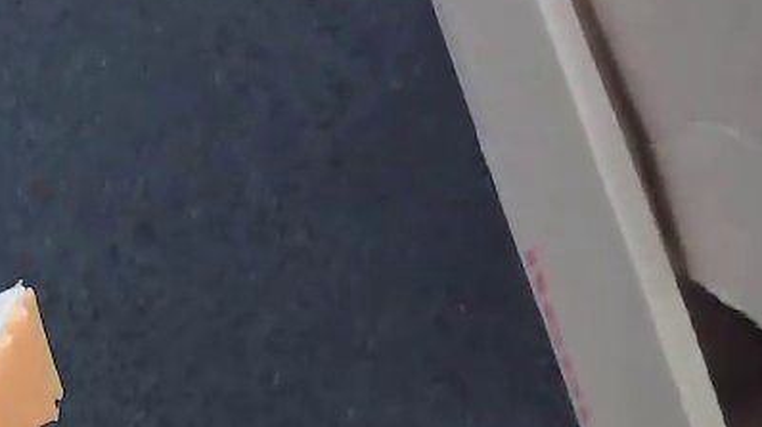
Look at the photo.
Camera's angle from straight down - 10°
